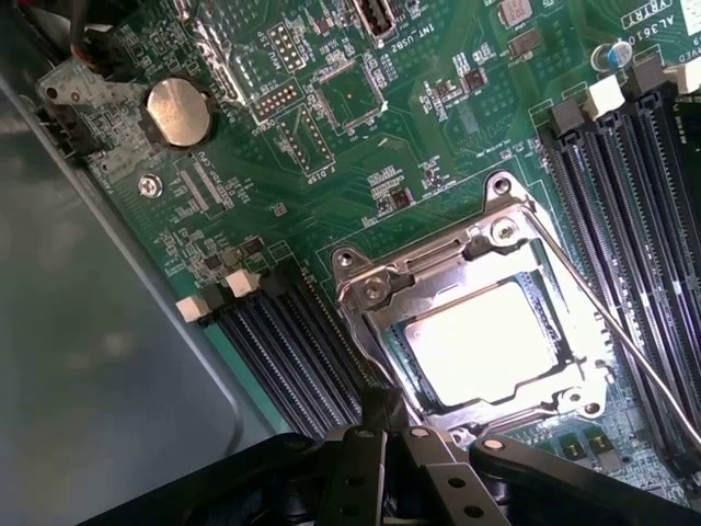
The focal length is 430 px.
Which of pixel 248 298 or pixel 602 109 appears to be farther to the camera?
pixel 248 298

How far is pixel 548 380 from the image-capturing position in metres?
0.15

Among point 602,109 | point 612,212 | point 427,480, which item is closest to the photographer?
point 427,480

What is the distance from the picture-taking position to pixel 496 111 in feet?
0.42

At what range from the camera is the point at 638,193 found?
132 mm

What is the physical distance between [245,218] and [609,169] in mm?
116

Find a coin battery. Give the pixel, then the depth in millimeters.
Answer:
(179, 112), 131 millimeters

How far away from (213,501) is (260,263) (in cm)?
8.6

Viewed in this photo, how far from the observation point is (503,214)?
135mm

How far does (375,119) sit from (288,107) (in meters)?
0.03

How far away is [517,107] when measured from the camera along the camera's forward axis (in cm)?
12.8

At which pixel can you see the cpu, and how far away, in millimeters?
(486, 346), 149 millimeters

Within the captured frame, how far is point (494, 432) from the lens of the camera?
0.17 metres

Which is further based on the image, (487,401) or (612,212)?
(487,401)

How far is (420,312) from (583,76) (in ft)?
0.28

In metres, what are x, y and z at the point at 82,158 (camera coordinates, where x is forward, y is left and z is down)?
(0.144, 0.090, -0.037)

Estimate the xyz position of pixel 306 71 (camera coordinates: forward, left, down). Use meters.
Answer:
(0.129, 0.013, -0.059)

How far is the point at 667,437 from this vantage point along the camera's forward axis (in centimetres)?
16.3

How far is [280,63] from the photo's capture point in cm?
12.9
